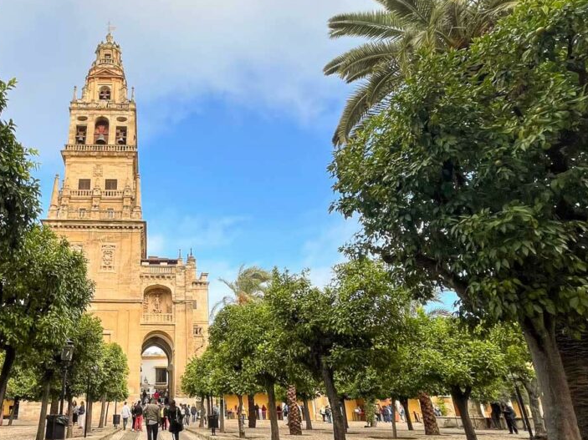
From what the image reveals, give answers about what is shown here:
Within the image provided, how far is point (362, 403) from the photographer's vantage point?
158ft

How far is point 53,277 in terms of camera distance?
36.1 feet

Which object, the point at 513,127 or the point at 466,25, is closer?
the point at 513,127

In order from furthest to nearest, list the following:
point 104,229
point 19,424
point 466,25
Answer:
point 104,229, point 19,424, point 466,25

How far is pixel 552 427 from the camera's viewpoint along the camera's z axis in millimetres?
6150

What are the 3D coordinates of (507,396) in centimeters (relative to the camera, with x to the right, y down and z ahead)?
(1610, 1351, 3599)

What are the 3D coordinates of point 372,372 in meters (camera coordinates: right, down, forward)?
(3.78, 7.54, 22.43)

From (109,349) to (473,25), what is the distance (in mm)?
28788

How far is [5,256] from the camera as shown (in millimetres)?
7088

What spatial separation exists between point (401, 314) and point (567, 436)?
5692mm

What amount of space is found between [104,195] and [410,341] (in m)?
41.9

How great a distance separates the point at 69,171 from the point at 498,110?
48354 millimetres

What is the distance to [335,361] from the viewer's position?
37.1 feet

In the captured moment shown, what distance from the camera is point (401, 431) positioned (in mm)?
30635

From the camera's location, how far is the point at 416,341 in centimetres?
1225

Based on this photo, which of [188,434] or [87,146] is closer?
[188,434]

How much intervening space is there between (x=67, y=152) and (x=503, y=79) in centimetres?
4882

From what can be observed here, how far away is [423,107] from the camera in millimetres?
7060

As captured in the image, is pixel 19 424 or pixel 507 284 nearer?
pixel 507 284

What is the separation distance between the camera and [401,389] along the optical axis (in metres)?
21.2

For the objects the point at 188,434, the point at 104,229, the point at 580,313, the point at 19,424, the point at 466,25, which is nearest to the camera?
the point at 580,313

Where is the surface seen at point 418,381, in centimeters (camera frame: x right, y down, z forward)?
(481, 635, 1809)

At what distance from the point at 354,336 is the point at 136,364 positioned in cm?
3563
